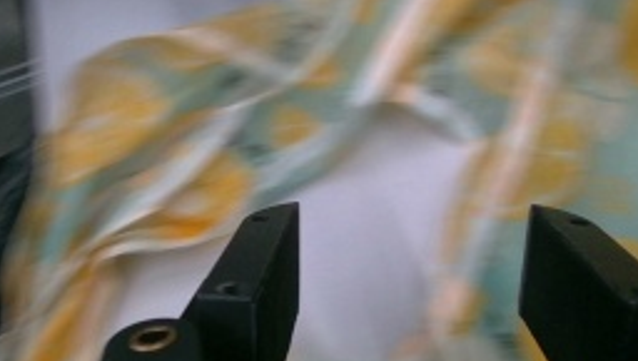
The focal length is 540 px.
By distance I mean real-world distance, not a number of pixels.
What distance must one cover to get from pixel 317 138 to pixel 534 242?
109mm

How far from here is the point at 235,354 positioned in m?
0.073

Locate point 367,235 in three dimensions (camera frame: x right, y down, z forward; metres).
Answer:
(0.016, 0.017, 0.171)

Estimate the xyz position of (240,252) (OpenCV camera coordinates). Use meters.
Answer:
(-0.012, 0.012, 0.087)

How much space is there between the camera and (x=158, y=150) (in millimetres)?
193

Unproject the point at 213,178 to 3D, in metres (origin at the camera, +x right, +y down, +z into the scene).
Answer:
(-0.036, -0.001, 0.188)

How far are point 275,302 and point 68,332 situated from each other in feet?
0.368

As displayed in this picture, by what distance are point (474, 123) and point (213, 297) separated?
5.18 inches

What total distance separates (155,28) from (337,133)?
0.343 ft

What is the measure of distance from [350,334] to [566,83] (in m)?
0.110

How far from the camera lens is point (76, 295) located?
17.2 centimetres

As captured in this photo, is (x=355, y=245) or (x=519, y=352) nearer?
(x=519, y=352)

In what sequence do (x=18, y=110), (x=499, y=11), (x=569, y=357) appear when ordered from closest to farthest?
(x=569, y=357)
(x=499, y=11)
(x=18, y=110)

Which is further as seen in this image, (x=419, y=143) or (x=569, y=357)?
(x=419, y=143)

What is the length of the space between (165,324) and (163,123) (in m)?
0.134

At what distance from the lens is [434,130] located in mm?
186

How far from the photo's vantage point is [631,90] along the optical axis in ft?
0.562

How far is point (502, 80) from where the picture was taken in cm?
18.6

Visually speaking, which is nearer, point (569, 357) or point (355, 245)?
point (569, 357)

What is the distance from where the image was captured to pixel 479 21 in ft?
0.659

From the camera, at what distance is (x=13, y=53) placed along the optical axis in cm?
121.3

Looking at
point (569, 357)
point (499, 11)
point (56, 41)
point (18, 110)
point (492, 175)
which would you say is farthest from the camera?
point (18, 110)

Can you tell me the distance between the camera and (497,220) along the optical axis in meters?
0.162
